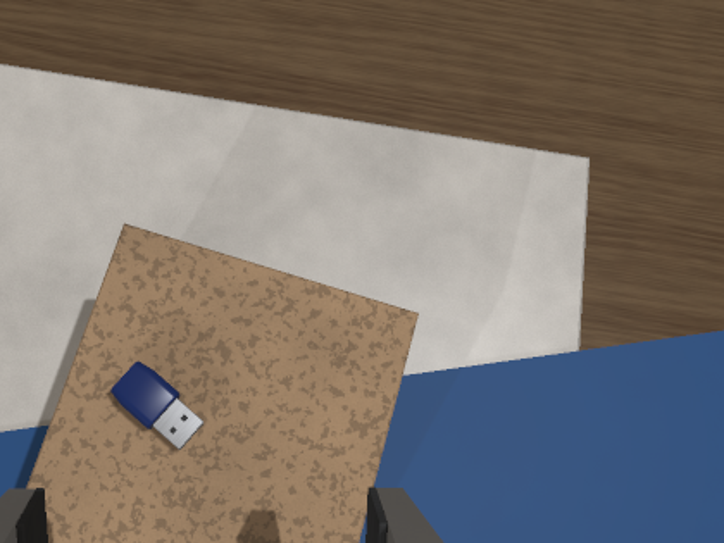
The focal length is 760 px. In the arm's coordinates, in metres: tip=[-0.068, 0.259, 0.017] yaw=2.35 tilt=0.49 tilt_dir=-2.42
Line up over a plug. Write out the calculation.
Plug: at (156, 404)
Where the gripper would land: (212, 510)
Error right in the image ≈ -0.019 m
Error up in the image ≈ 0.034 m
Image right, in the arm's axes = (cos(yaw), sin(yaw)) = (cos(2.35), sin(2.35)) = (-0.703, 0.711)
Image up, in the arm's axes = (-sin(yaw), cos(yaw)) = (-0.711, -0.703)
Move = error right × image right + error up × image up = -0.019 × (-0.703, 0.711) + 0.034 × (-0.711, -0.703) = (-0.011, -0.037) m
Goal = tip + move = (-0.068, 0.259) + (-0.011, -0.037) = (-0.079, 0.222) m
Distance to move = √((-0.011)² + (-0.037)²) = 0.039 m
Lined up before the move (within 0.02 m)? 0.039 ≥ 0.02, so no
